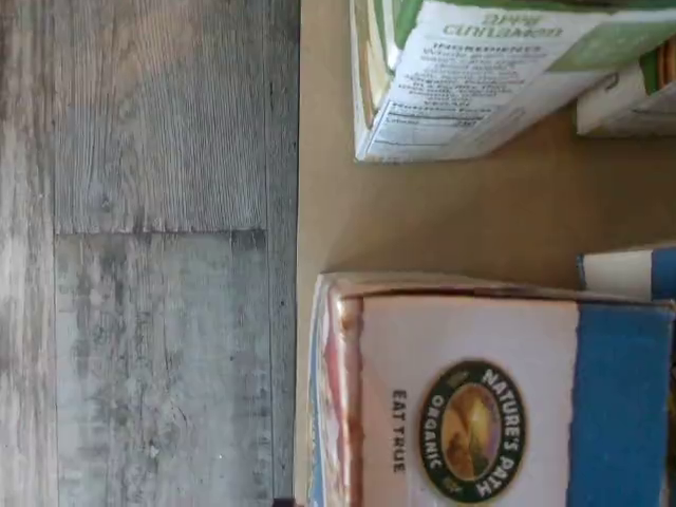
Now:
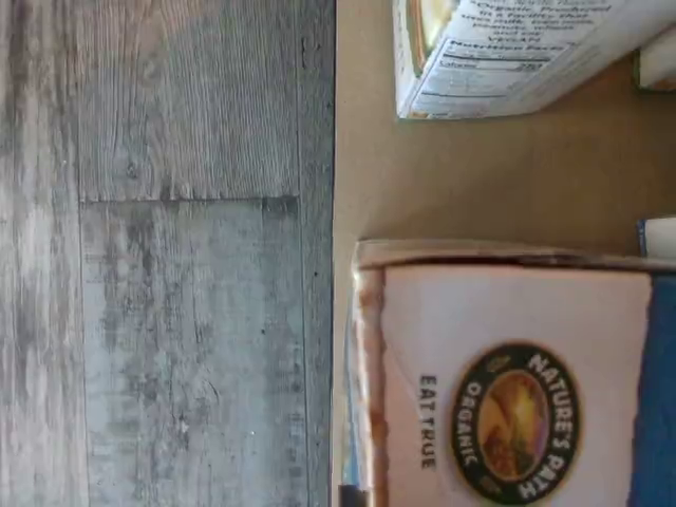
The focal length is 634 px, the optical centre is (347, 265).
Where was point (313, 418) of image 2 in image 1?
[279, 441]
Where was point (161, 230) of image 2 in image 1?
[133, 262]
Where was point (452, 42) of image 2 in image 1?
[394, 104]
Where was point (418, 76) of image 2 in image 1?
[370, 128]
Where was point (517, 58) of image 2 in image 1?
[452, 117]
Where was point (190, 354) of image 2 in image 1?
[160, 380]
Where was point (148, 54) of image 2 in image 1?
[124, 95]
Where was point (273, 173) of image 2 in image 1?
[242, 207]
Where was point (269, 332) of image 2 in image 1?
[237, 358]
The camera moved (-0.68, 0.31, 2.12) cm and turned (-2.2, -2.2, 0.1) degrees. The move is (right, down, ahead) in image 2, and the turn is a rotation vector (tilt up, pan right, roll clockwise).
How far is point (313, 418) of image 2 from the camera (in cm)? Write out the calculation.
Same point in image 1: (279, 441)
Lens distortion: small
Without the rotation = (279, 441) rotated by (2.2, 2.2, -0.1) degrees = (304, 415)
Shift in x = 304 - 313 = -9 px, too small to triangulate
Depth: about 38.4 cm
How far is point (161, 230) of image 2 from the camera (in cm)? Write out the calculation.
Same point in image 1: (133, 262)
Lens distortion: small
Without the rotation = (133, 262) rotated by (2.2, 2.2, -0.1) degrees = (160, 238)
Shift in y = 238 - 230 = 8 px, too small to triangulate
Depth: about 38.2 cm
